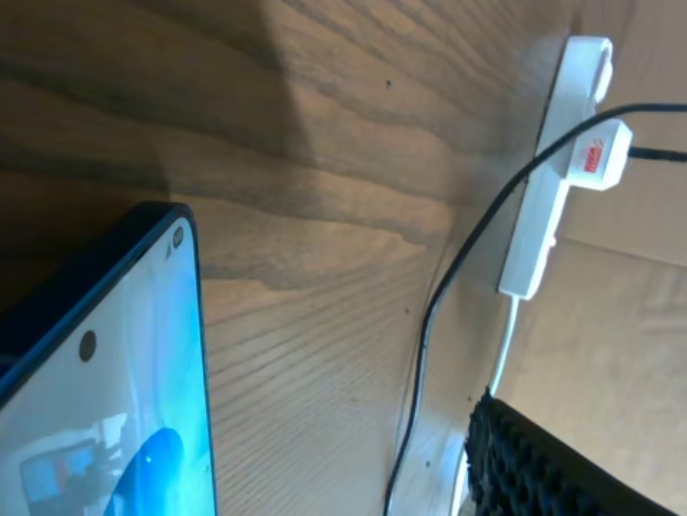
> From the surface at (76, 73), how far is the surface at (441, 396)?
About 328 mm apart.
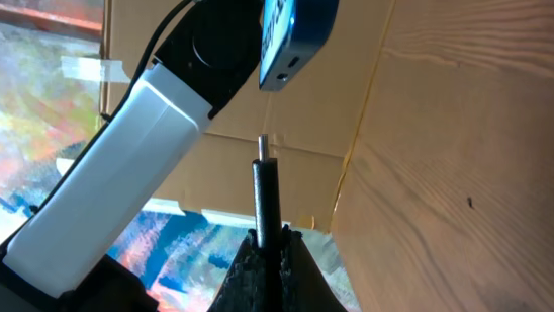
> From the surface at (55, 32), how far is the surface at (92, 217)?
About 673 mm apart.
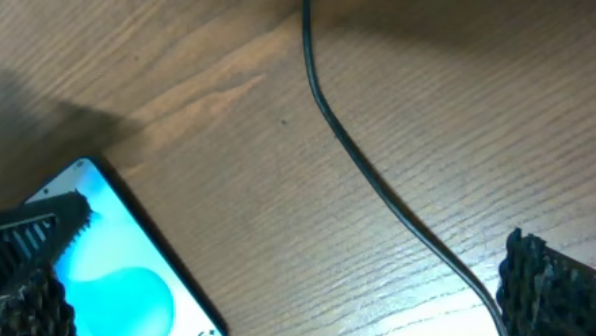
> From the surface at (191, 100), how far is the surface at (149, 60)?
About 42 mm apart.
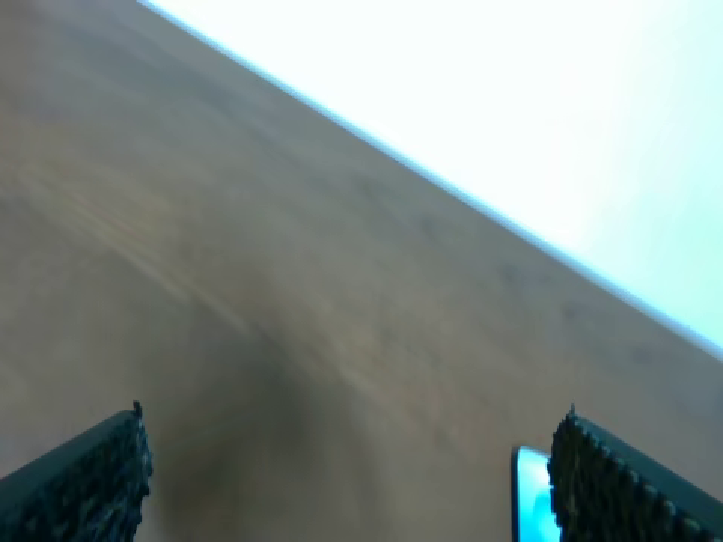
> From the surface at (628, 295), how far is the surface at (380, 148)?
About 392 mm apart.
